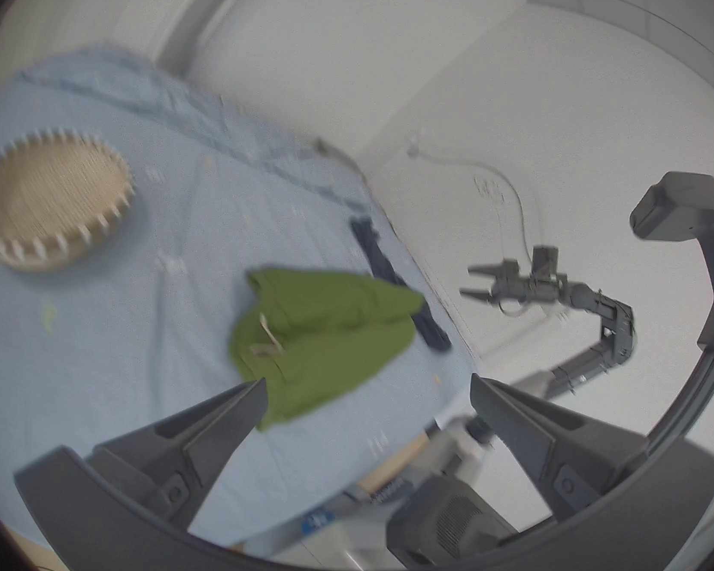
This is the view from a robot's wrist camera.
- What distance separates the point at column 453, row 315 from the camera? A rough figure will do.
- 103 centimeters
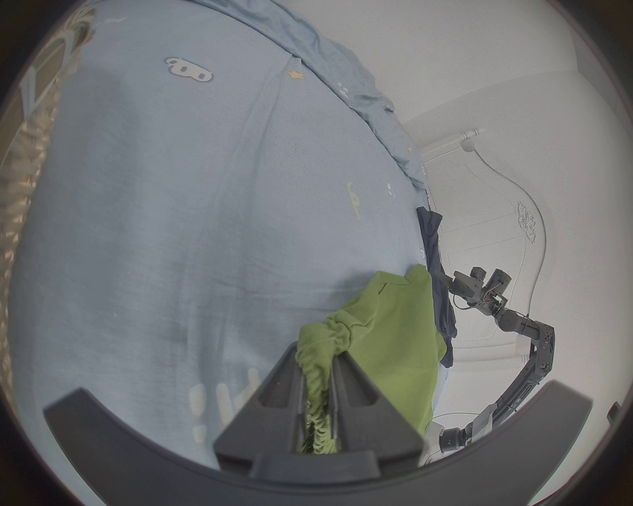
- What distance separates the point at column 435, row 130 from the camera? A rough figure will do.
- 103 centimeters
